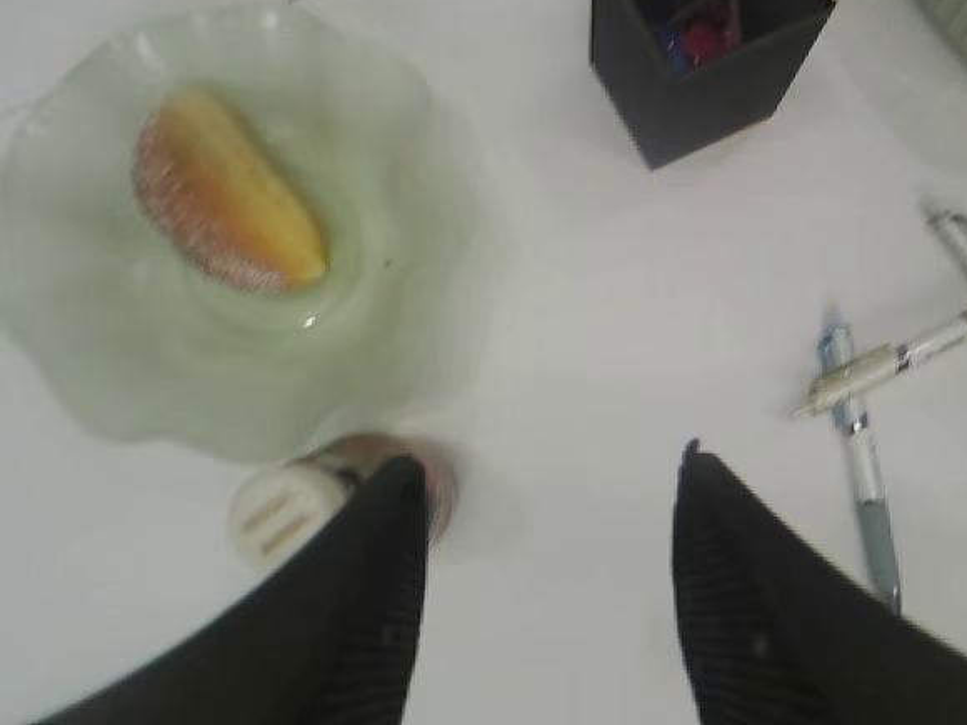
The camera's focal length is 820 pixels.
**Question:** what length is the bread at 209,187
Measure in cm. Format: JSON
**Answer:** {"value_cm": 10.1}

